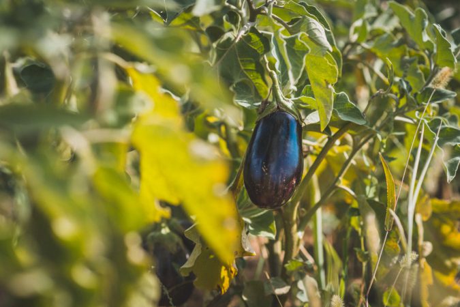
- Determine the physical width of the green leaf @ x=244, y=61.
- 3.2 inches
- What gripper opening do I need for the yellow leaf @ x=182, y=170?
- 3.3 inches
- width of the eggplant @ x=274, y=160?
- 3.1 inches
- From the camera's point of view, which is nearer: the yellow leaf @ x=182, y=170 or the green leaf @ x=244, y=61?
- the yellow leaf
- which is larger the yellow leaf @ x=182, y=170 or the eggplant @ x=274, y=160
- the yellow leaf
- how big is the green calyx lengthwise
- 3.6 inches
